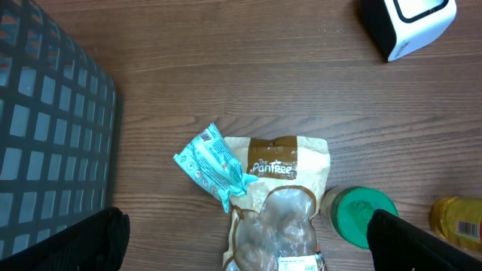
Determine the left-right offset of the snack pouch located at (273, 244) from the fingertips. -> 1.6 inches right.
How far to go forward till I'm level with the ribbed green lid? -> 5.4 inches.
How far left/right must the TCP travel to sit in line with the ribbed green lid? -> 5.1 inches right.
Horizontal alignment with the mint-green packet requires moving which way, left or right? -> Left.
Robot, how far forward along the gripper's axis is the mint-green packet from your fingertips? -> 8.5 inches.
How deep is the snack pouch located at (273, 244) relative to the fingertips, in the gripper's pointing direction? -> 5.8 inches.
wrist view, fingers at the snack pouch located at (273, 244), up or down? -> Down.
